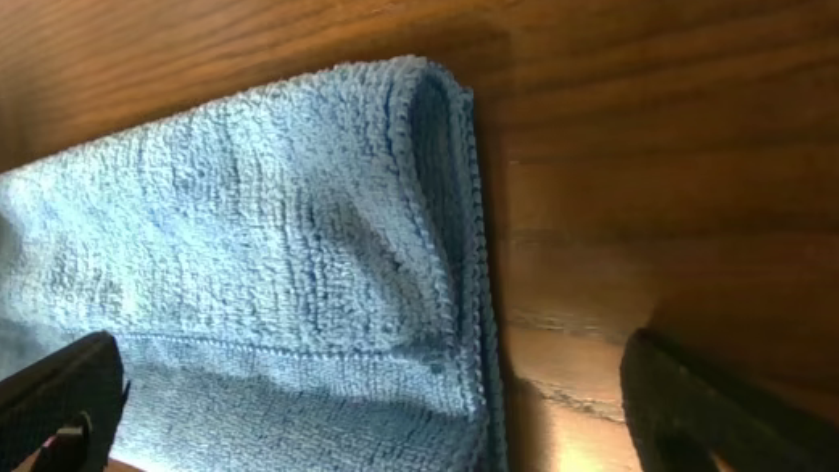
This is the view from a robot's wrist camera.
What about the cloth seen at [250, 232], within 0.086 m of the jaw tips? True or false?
true
